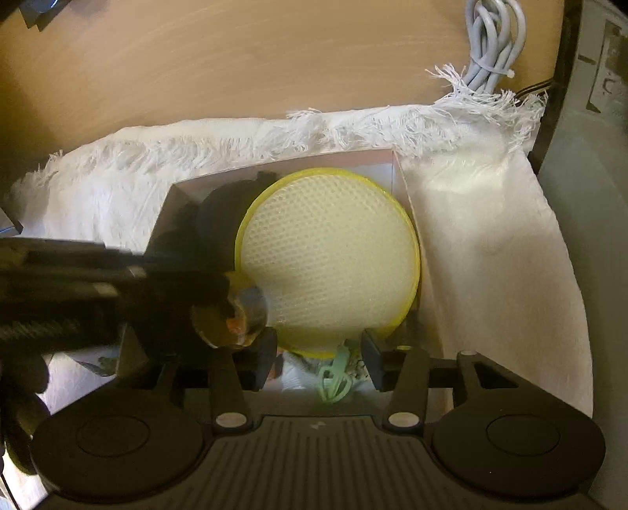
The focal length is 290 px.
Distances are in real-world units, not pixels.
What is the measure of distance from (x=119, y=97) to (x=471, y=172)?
39.8 cm

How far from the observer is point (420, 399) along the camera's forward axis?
65 millimetres

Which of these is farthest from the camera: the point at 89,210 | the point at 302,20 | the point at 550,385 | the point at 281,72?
the point at 89,210

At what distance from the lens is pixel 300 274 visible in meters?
0.159

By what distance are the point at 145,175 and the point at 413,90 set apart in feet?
0.949

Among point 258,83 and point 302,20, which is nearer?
point 302,20

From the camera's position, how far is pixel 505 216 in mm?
214

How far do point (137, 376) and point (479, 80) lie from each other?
0.922ft

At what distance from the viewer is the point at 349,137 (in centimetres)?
24.7

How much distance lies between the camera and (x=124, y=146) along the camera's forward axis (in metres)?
0.252

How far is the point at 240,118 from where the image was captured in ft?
0.876

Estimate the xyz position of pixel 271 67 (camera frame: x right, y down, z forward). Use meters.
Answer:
(-0.045, -0.188, 0.223)

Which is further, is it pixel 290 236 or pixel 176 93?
pixel 176 93

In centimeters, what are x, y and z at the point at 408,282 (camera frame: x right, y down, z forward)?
(4.8, 0.7, 15.2)

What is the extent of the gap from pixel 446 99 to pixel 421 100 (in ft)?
0.125

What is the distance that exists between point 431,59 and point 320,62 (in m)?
0.100

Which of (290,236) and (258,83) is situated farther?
(258,83)

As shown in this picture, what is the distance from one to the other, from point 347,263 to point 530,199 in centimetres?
15.0

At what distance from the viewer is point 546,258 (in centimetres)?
14.9

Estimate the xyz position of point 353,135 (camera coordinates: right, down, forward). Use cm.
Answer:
(3.1, -12.1, 24.4)

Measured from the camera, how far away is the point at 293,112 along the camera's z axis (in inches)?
10.05

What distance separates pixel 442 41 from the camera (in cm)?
17.7

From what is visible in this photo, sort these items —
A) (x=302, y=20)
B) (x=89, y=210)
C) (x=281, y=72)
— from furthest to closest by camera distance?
(x=89, y=210) > (x=281, y=72) > (x=302, y=20)
